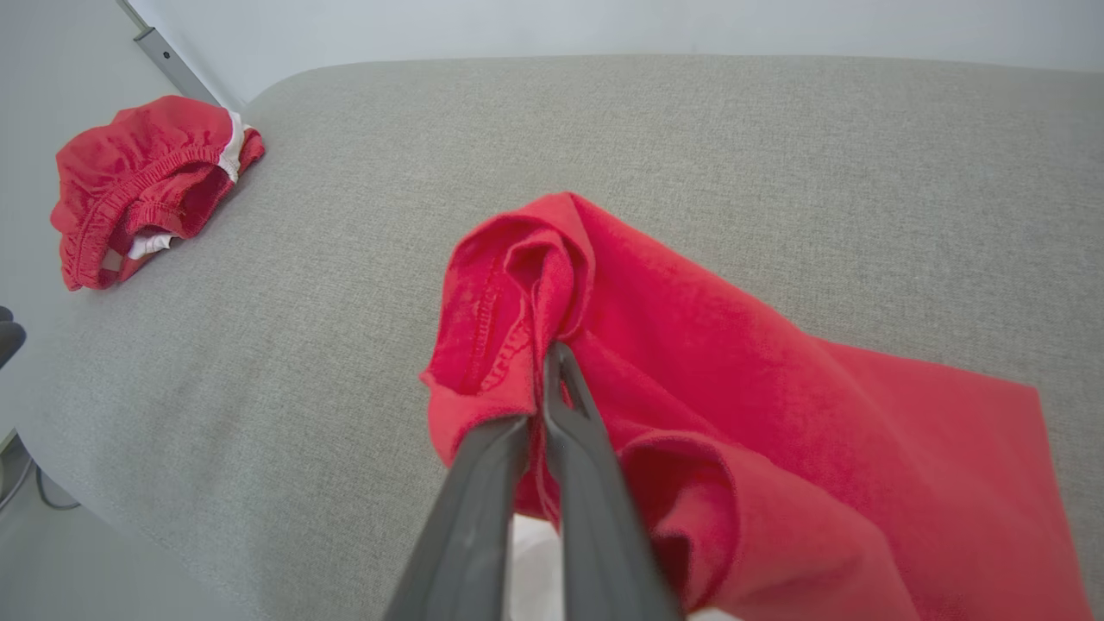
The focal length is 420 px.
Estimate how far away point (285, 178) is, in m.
0.35
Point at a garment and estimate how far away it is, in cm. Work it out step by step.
Pixel: (151, 166)
Edges: (108, 125), (180, 236)
Size in the image = sqrt((180 - 108)**2 + (236 - 125)**2) = 132 px
Real size ~ 10.2 cm
Depth = focal length * real size / size in the image = 420 * 10.2 / 132 = 32.5 cm
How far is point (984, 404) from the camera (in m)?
0.15
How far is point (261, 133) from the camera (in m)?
0.42
